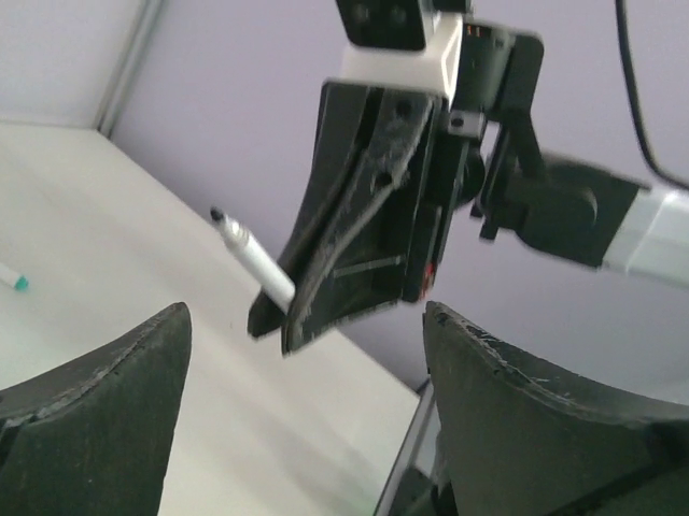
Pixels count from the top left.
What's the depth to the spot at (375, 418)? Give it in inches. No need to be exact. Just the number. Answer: 22
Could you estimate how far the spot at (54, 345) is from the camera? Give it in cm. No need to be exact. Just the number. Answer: 38
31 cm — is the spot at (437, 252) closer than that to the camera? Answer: Yep
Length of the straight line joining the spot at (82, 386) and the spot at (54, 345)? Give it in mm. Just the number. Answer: 370
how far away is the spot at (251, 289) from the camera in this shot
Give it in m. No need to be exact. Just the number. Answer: 0.65
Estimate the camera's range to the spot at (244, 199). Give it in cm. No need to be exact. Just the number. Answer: 76
